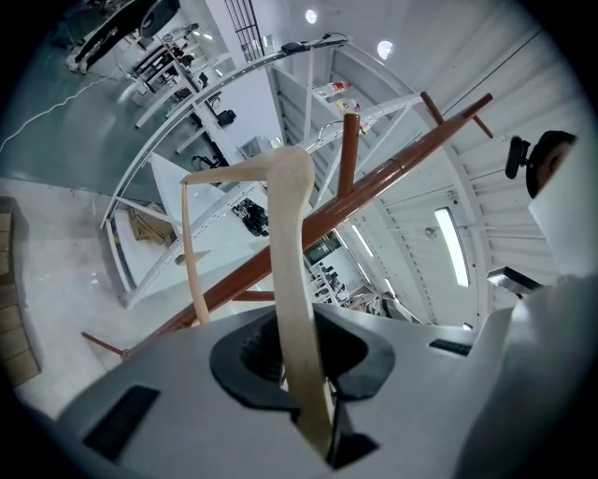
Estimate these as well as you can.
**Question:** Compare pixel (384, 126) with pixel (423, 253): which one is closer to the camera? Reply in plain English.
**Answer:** Of pixel (423, 253) and pixel (384, 126), the one nearer the lens is pixel (384, 126).

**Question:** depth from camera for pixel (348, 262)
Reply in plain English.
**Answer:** Measured from the camera, pixel (348, 262) is 4.97 m away.

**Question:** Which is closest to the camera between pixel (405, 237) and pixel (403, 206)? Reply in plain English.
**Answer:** Between pixel (405, 237) and pixel (403, 206), the one that comes first in depth is pixel (403, 206).

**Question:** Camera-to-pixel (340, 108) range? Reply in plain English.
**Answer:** The depth of pixel (340, 108) is 0.46 m.

